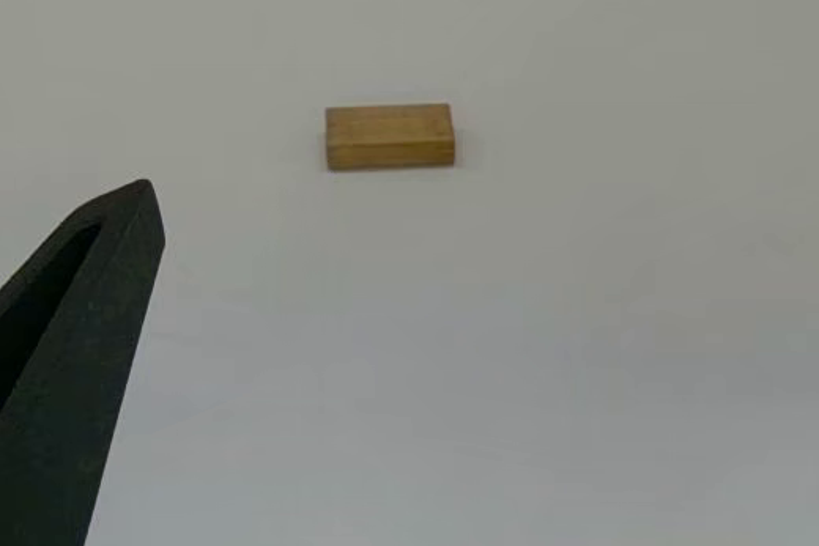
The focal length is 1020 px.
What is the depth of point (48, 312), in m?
0.101
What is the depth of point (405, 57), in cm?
51.8
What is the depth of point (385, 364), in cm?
37.4
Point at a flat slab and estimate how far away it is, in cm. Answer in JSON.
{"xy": [388, 137], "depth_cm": 45.1}
